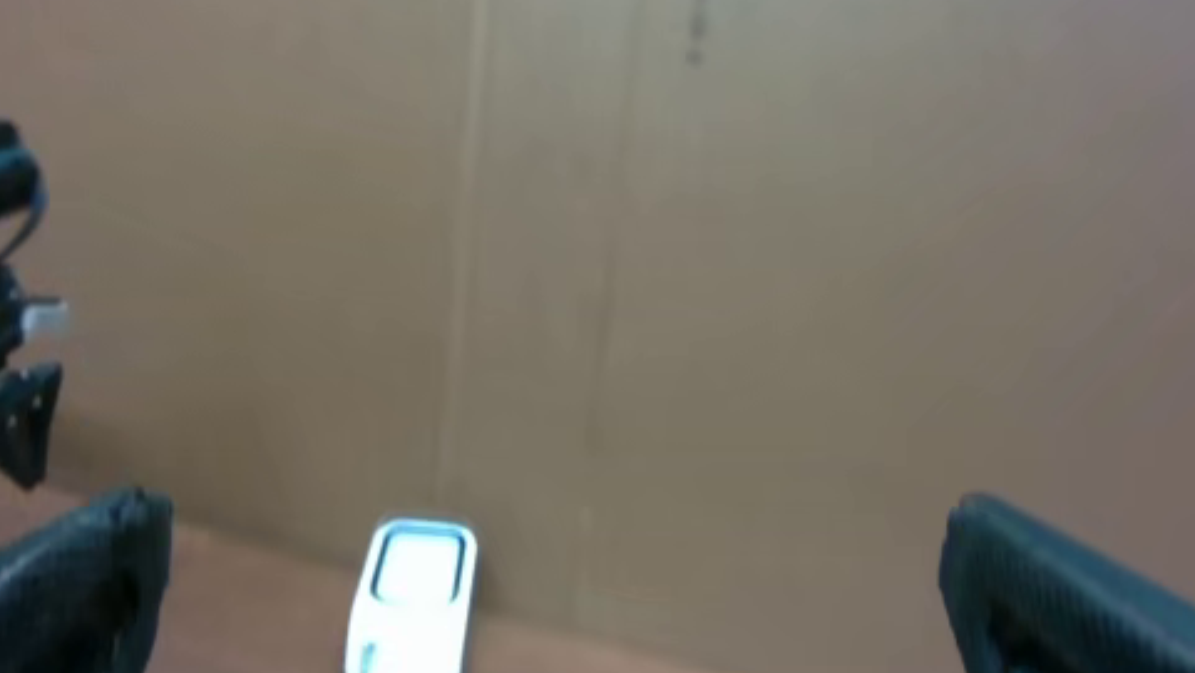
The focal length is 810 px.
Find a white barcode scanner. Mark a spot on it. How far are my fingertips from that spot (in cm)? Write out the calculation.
Where the fingertips would meet: at (558, 530), depth ≈ 9.5 cm
White barcode scanner: at (413, 587), depth ≈ 64.8 cm
Forward = object depth - fingertip depth = 64.8 - 9.5 = 55.3 cm
Right of the fingertips ≈ -11.8 cm
Down from the fingertips ≈ 25.0 cm
Total distance = sqrt(forward^2 + right^2 + down^2) = sqrt(55.3^2 + (-11.8)^2 + 25.0^2) = 61.8 cm
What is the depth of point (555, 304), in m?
0.71
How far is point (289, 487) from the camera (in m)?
0.83
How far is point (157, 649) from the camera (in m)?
0.65
